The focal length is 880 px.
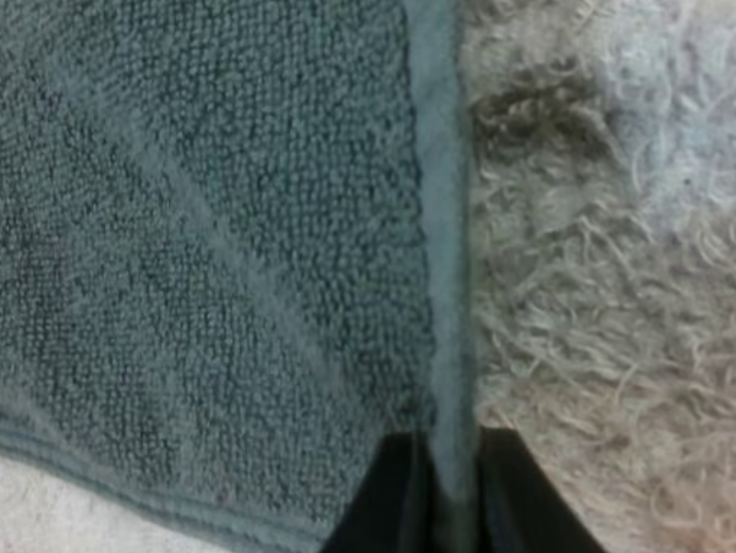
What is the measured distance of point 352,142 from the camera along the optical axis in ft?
0.432

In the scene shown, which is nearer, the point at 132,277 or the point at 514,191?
the point at 514,191

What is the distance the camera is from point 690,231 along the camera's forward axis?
0.119 metres

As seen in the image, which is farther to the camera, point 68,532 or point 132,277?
point 68,532

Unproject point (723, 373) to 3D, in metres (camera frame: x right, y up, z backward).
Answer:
(0.050, -0.013, -0.121)

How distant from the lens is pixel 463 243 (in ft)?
0.412

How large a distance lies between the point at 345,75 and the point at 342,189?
17 mm

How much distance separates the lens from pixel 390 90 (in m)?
0.126

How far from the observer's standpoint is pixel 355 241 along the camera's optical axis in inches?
5.29

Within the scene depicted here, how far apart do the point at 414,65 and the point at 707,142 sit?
4.1 centimetres

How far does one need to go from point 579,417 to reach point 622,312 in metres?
0.019

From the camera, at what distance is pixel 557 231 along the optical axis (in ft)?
0.429

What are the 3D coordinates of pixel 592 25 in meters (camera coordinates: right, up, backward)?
(0.031, 0.035, -0.121)

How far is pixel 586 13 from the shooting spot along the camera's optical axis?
121 millimetres

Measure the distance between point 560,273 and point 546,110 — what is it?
0.088 feet

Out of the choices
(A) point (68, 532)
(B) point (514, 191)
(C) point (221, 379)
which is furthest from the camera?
(A) point (68, 532)

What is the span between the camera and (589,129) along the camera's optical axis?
12.4 centimetres

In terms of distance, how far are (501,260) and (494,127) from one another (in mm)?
18

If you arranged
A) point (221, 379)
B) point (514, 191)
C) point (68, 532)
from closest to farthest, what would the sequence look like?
point (514, 191) → point (221, 379) → point (68, 532)

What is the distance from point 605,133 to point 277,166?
51 mm

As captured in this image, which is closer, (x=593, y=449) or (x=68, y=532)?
(x=593, y=449)

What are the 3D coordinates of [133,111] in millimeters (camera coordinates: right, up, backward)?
(-42, 29, -159)

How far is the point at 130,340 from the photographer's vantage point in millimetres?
172
